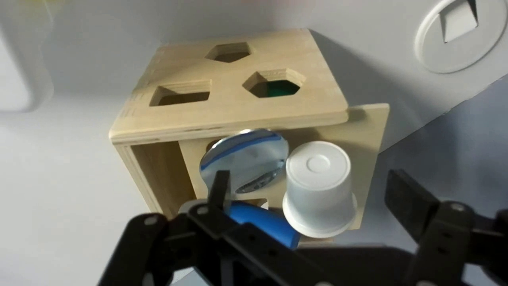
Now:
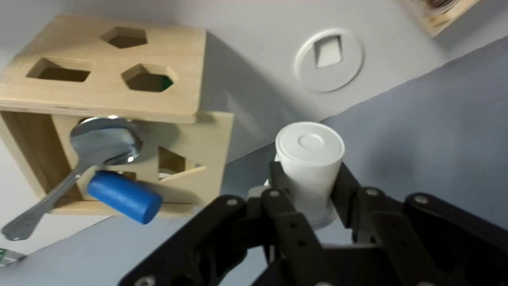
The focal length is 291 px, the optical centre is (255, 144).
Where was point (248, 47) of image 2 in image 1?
[357, 36]
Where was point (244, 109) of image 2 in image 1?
hidden
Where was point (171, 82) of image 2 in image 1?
[296, 85]
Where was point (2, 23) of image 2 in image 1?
[110, 70]
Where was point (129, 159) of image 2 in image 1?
[271, 181]
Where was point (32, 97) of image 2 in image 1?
[162, 125]
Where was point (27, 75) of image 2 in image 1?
[150, 104]
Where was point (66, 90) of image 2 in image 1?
[193, 111]
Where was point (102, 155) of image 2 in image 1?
[241, 180]
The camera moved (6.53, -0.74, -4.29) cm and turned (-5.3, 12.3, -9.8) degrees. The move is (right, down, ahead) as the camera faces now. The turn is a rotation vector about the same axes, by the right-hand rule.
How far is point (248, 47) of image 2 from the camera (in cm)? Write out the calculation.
Match in image 1: (357, 36)
Lens distortion: small
Without the rotation = (357, 36) rotated by (5.3, -12.3, 9.8) degrees = (312, 25)
Shift in x = 312 - 248 = 64 px
Pixels from centre = 312 - 255 = 57 px
Depth = (focal length * move right - pixels from centre * move ahead) / shift = (291 * 6.53 - 57 * (-4.29)) / 64 = (1900.23 - (-244.53)) / 64 = 2144.76 / 64 = 33.5 cm
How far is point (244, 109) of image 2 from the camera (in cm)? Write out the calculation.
Match in image 1: hidden, so can't triangulate
Estimated depth: about 40.2 cm
